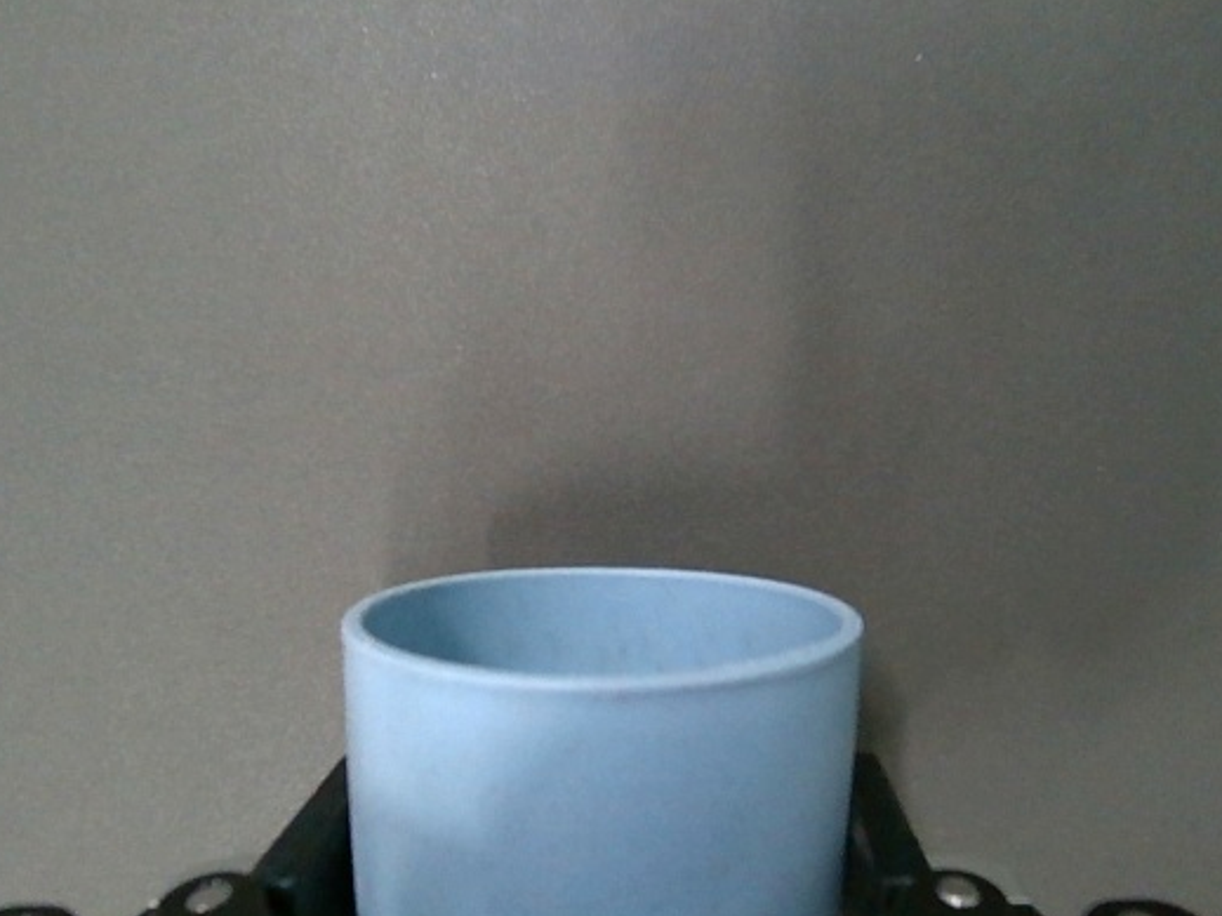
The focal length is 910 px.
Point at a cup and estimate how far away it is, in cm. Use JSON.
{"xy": [601, 759], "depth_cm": 10.7}
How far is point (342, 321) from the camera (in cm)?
18.1
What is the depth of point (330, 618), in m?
0.179
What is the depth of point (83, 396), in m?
0.182
